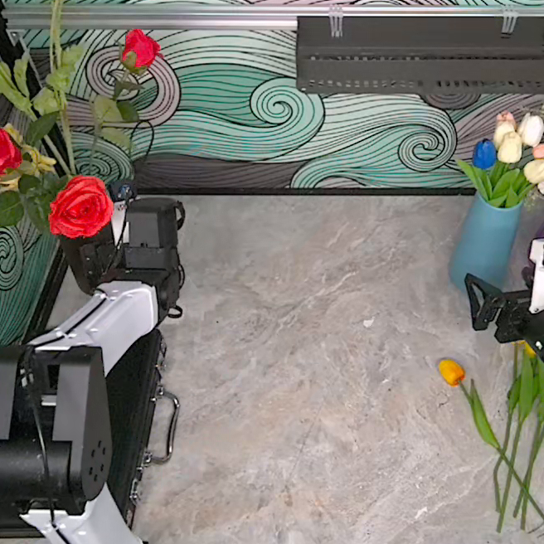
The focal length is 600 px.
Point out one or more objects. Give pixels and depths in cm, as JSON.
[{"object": "yellow tulip single stem", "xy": [524, 388], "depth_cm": 94.2}, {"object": "orange tulip stem", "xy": [451, 372], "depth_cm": 95.1}, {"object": "colourful tulip bunch", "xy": [516, 156], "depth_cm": 86.0}]
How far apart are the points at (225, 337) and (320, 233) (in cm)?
28.6
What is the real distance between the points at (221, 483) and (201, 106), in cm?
66.8
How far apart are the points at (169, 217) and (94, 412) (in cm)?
32.2
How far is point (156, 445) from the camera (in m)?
0.902
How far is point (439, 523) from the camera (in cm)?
82.9
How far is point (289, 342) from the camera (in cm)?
101.8
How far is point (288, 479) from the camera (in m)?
0.862
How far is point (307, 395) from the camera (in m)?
0.945
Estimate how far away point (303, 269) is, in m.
1.118
